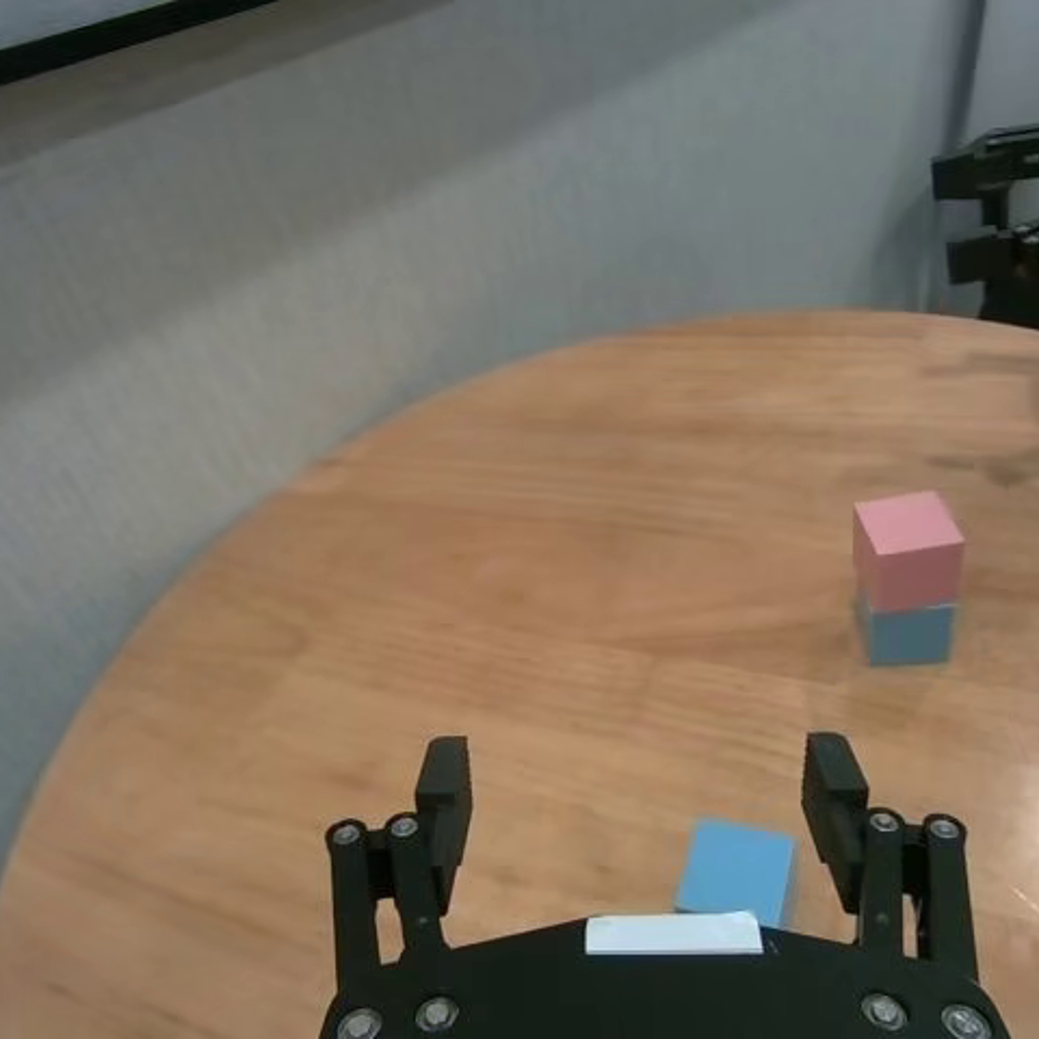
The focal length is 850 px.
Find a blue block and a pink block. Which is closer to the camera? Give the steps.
Blue block: pixel (739, 866), depth ≈ 24.7 cm
Pink block: pixel (908, 540), depth ≈ 29.5 cm
Comparison: 24.7 < 29.5
Answer: blue block
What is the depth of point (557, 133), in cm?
62.8
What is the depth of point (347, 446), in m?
0.542
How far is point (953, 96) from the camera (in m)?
1.260
